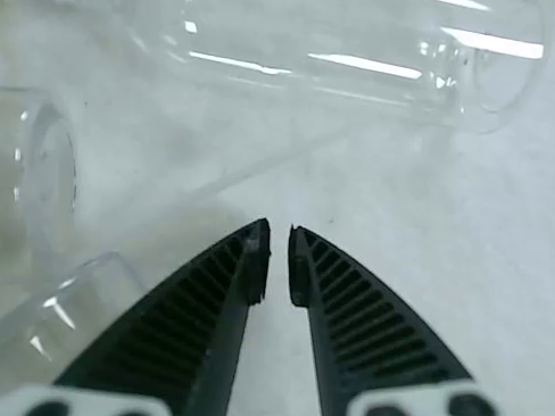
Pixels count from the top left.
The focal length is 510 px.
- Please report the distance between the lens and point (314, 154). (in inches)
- 6 in
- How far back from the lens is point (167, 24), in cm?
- 15 cm
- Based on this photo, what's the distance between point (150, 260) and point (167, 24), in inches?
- 3 in
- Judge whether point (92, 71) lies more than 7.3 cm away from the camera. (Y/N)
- Y
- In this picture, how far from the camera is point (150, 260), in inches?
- 6 in
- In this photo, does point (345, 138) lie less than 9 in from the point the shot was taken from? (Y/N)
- Y
